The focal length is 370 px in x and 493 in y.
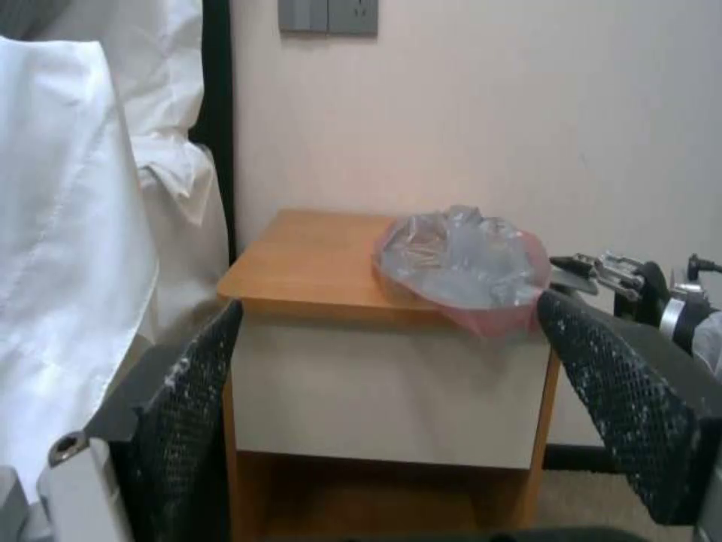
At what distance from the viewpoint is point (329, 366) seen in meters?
0.430

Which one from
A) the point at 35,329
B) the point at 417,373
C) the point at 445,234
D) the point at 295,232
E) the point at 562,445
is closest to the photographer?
the point at 35,329

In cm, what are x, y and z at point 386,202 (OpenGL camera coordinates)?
(4.9, 10.4, -70.6)

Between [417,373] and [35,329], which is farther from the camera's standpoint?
[417,373]

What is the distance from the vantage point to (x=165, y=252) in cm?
44.6

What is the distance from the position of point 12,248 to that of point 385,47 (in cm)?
60.1

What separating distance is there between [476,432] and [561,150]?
0.454 metres

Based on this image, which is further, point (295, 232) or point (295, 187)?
point (295, 187)

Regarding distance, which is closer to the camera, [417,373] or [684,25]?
[417,373]

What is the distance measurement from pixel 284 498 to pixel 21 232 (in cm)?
61.6

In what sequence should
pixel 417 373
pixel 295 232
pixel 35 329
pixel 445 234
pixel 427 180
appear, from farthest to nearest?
pixel 427 180 > pixel 295 232 > pixel 445 234 > pixel 417 373 > pixel 35 329

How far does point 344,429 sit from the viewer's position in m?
0.453

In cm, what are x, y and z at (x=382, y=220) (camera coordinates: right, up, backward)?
(3.8, 7.4, -66.8)

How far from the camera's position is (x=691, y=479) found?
72 mm

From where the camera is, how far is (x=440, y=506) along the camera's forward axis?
26.76 inches

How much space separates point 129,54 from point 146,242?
40.8 centimetres

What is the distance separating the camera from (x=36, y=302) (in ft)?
0.475

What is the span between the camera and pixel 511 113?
662 millimetres

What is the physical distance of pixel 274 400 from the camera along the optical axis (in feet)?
1.455

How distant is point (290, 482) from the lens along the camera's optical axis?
2.290ft

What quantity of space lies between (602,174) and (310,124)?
1.811 feet

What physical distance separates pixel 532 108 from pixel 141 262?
0.679 metres

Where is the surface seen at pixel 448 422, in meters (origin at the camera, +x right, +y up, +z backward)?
(0.106, -0.135, -0.448)
